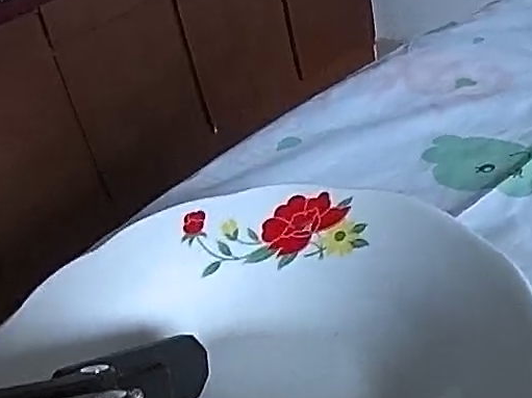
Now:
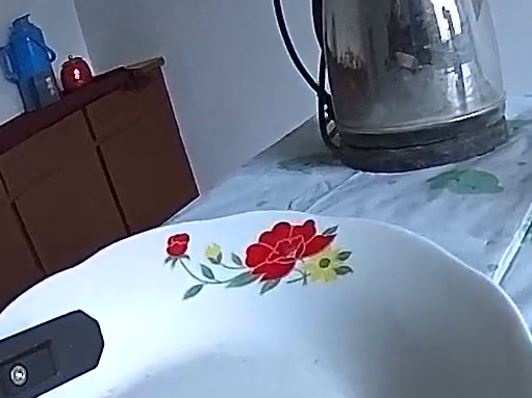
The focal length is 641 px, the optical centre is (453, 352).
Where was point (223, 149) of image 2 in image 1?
out of view
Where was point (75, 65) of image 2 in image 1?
out of view
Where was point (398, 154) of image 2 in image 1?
out of view
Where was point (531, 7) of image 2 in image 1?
out of view
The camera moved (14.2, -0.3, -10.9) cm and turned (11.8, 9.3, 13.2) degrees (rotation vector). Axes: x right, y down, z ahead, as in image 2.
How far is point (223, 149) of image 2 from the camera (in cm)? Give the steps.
Match in image 1: out of view, so can't triangulate
Depth by eye ≈ 224.2 cm
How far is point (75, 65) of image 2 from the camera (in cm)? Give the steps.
Match in image 1: out of view, so can't triangulate
Depth by eye ≈ 187.3 cm
